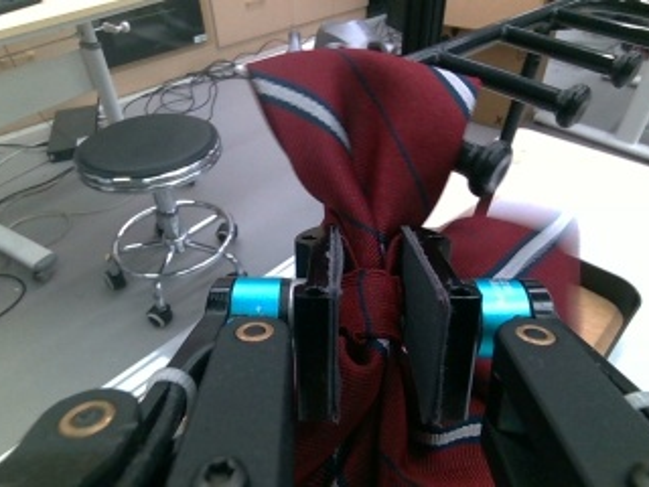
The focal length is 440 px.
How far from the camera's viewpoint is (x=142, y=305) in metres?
1.152

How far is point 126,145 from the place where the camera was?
0.959 m

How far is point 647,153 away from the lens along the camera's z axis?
168.7 cm

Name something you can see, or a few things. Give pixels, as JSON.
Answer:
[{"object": "dark red striped tie", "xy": [374, 153]}]

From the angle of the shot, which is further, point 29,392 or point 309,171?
point 29,392

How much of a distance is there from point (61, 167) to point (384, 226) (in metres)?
1.943

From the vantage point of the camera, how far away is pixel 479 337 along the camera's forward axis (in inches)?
3.08

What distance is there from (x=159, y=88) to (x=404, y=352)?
8.380ft

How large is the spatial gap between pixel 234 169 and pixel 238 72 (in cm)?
105.2

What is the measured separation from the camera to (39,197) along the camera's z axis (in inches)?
61.46

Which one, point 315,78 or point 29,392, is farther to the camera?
point 29,392

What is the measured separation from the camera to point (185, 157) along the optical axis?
0.915 metres

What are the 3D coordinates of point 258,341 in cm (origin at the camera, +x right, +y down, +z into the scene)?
(-1.0, 1.5, 6.9)

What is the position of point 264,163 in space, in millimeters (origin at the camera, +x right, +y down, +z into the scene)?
(-234, -314, 1717)

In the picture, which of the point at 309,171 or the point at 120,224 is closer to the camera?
the point at 309,171

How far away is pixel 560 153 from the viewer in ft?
1.581

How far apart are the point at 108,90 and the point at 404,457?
69.06 inches

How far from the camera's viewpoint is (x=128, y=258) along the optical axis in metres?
1.263
